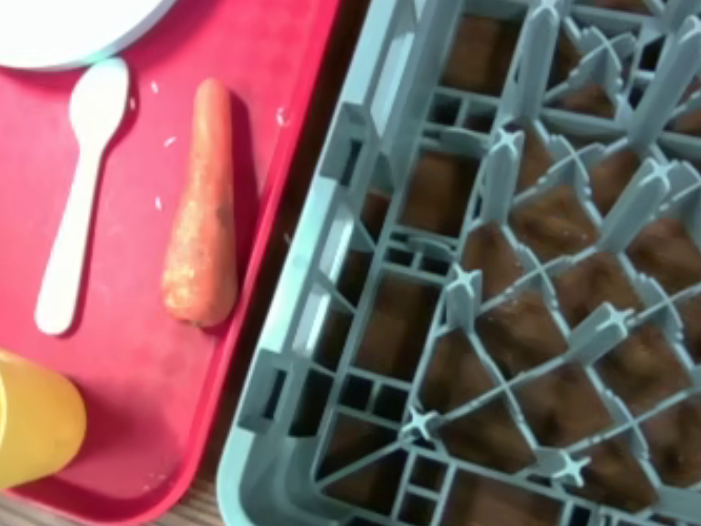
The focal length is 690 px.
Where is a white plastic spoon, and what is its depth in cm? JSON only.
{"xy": [102, 87], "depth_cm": 37.5}
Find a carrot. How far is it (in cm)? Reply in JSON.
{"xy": [201, 285], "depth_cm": 32.1}
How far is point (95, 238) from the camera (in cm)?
37.2
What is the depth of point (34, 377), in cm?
31.7
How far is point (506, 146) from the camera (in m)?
0.243
